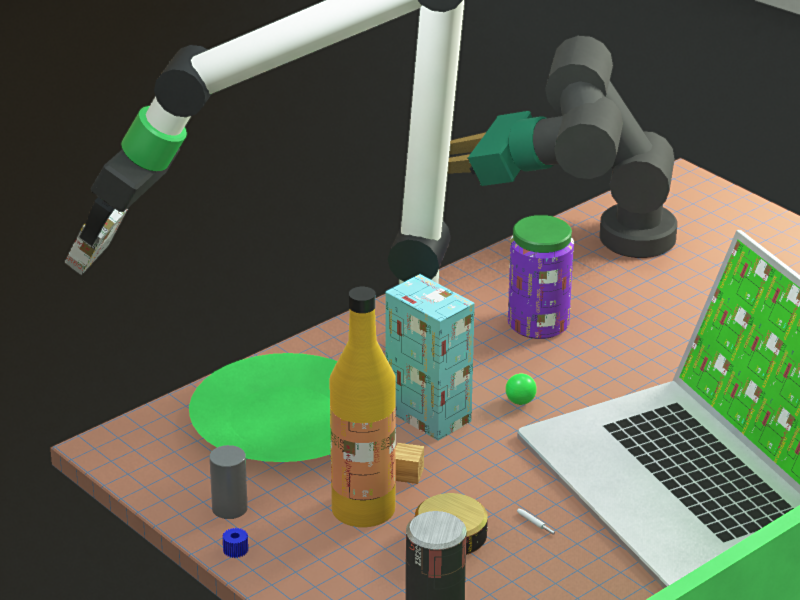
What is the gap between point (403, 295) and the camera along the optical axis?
8.961ft

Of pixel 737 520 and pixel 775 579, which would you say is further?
pixel 737 520

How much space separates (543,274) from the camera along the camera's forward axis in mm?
2915

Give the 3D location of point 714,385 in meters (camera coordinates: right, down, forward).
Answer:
(0.396, 0.108, 2.806)

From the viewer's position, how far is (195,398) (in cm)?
281.7

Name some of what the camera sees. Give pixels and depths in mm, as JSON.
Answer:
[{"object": "plate", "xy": [267, 407], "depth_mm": 2831}, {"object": "box", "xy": [430, 355], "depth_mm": 2722}]

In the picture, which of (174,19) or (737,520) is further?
(174,19)

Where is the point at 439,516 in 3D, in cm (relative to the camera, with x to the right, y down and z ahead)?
(4.3, 23.8, 244.8)

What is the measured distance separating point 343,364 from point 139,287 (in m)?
2.236

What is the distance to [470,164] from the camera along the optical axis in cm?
310.5

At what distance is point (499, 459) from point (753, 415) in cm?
31.7

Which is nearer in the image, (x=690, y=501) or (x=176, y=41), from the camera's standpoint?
(x=690, y=501)

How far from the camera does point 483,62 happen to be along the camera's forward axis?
5.639 meters

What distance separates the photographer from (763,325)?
274.2cm

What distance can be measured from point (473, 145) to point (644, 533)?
2.499 feet

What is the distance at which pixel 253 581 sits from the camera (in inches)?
100.13

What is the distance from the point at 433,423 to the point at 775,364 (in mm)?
426

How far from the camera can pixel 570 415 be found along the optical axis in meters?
2.805
